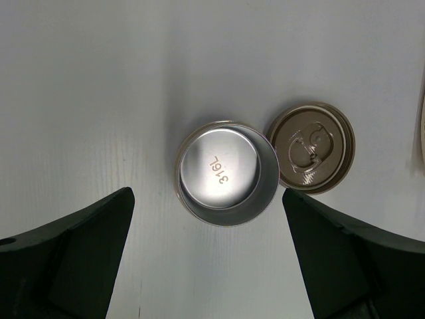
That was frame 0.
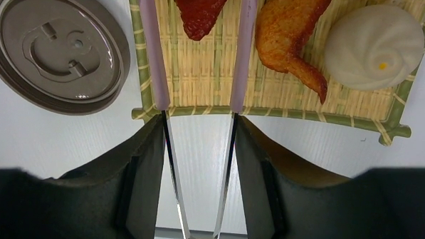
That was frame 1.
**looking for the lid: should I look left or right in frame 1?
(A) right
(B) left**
(B)

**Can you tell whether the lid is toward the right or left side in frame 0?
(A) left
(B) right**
(B)

